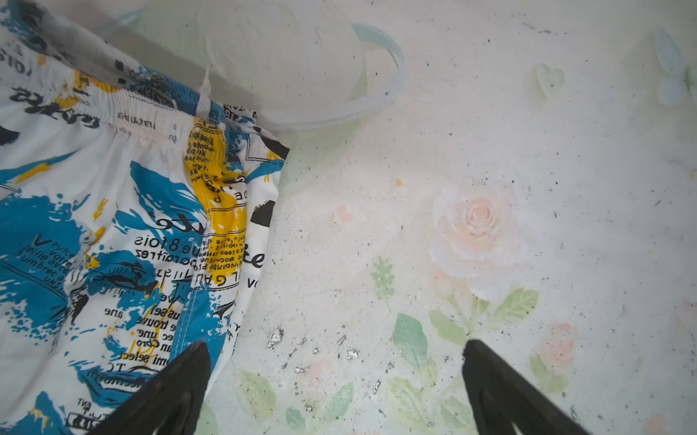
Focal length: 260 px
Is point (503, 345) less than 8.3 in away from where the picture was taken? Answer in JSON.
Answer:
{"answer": false}
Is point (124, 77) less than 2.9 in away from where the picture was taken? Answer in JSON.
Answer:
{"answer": false}
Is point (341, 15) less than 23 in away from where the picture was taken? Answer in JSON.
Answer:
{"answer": true}
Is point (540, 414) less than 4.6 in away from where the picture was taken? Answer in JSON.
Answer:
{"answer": true}
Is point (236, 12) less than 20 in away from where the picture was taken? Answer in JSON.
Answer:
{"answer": true}
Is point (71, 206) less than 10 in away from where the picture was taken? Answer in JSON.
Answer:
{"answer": true}
